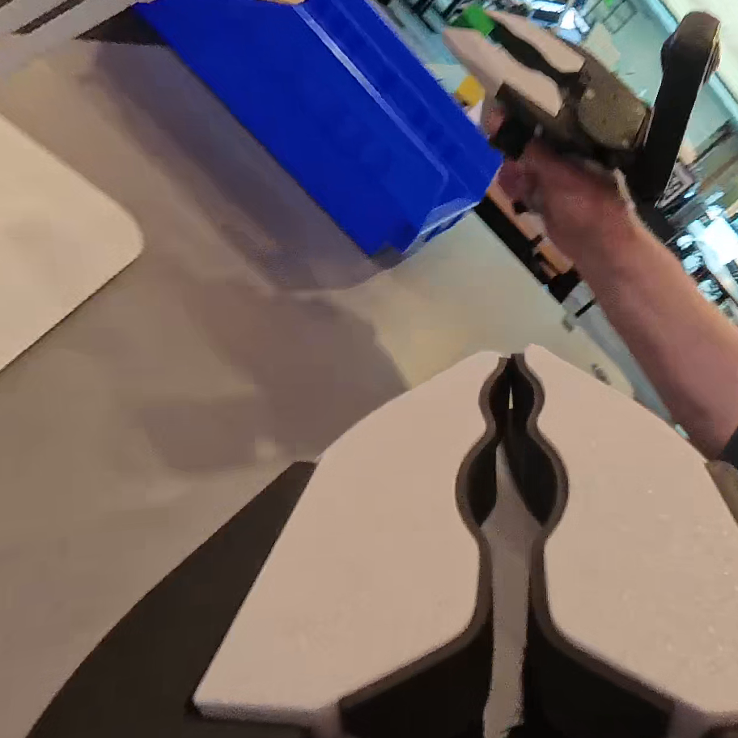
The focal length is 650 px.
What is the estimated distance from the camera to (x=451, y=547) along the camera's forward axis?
0.259ft

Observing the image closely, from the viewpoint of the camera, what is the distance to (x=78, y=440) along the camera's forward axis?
29.8 centimetres

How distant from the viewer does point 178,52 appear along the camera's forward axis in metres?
0.57

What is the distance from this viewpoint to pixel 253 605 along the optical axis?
7.6cm

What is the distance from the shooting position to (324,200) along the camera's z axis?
565mm

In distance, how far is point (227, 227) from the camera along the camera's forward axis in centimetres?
46.7

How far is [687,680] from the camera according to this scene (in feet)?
0.19

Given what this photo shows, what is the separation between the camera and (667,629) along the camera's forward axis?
6.3 centimetres

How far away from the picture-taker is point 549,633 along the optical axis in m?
0.07
